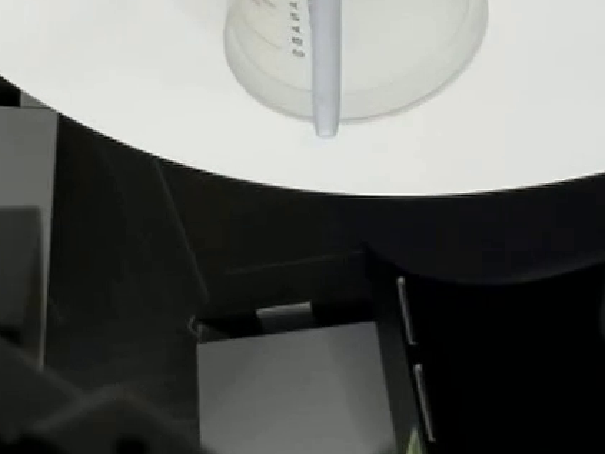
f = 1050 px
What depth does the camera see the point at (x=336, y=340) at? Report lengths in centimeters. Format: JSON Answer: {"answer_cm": 198}
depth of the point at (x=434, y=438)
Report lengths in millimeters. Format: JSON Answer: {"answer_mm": 1466}
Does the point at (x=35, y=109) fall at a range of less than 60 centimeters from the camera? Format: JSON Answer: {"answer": false}
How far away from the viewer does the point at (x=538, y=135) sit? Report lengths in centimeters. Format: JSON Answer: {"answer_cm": 62}
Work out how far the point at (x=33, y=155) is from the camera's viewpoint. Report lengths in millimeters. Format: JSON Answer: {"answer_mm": 1447}
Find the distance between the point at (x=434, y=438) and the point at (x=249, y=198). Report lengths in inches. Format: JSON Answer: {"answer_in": 20}
